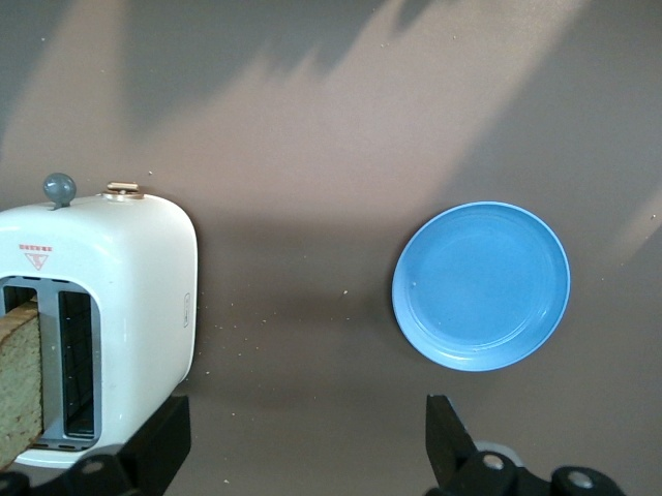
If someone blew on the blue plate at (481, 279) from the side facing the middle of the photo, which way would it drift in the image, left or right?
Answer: Right
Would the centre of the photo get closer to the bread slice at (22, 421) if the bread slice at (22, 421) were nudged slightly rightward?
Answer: Yes
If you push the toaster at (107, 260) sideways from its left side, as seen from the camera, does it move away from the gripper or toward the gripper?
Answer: Toward the gripper
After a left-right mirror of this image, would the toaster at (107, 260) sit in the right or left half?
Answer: Right
